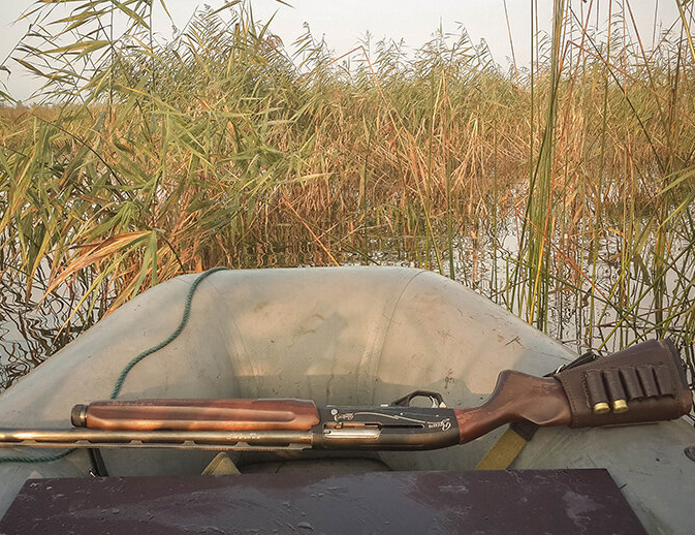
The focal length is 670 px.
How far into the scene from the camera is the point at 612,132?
2.99 m

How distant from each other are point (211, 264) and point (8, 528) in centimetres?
212

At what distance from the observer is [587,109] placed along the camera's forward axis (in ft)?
8.72

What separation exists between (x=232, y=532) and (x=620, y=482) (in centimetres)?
68

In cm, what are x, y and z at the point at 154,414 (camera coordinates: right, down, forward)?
(-37, 28, 124)

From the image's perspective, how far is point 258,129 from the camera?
10.5 feet

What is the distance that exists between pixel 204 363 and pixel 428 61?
325 centimetres

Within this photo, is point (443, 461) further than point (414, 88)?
No

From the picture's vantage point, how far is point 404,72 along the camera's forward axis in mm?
5001

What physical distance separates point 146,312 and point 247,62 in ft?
6.72

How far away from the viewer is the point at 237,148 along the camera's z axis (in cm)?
298

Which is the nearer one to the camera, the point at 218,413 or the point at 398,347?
the point at 218,413

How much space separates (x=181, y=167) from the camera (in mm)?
2861

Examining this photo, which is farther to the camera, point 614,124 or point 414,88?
point 414,88

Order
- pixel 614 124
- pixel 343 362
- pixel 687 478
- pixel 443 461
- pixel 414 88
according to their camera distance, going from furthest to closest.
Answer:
1. pixel 414 88
2. pixel 614 124
3. pixel 343 362
4. pixel 443 461
5. pixel 687 478

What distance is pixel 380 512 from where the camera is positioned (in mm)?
1077

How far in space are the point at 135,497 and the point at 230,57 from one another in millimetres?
2491

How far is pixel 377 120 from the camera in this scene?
3509mm

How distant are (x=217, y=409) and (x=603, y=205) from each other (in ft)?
5.94

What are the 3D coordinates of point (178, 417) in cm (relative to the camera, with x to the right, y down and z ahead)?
(-32, 29, 125)

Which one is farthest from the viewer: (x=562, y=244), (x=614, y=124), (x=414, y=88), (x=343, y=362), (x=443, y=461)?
(x=414, y=88)

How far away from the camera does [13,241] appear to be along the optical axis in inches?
107

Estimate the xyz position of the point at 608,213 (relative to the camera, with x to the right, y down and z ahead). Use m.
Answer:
(1.03, -0.21, 2.75)
